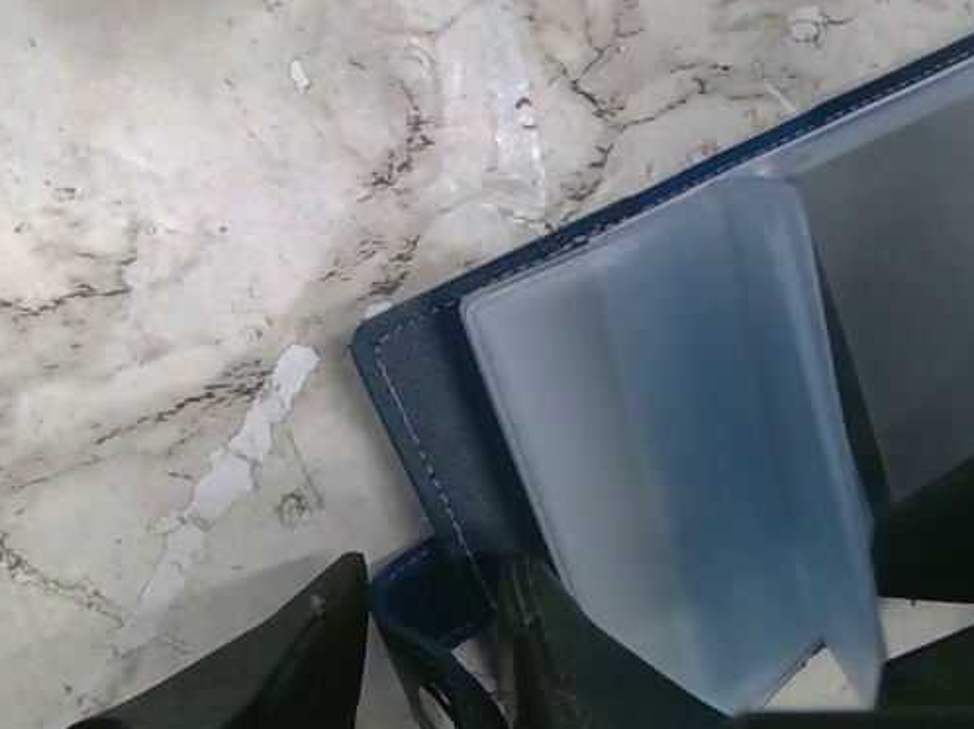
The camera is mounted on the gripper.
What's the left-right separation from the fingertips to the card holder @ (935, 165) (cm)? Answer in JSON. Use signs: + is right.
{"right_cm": 9.9}

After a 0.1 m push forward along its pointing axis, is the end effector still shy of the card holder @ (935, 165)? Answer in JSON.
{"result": false}

